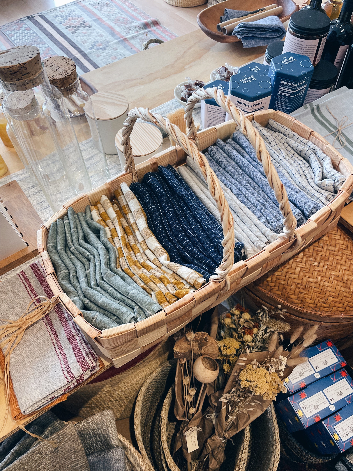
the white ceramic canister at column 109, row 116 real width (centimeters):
9
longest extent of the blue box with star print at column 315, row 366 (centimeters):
16
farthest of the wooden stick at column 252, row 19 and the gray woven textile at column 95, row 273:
wooden stick
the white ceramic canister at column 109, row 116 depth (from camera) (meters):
1.01
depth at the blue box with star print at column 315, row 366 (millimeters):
984
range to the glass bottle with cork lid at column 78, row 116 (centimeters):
96
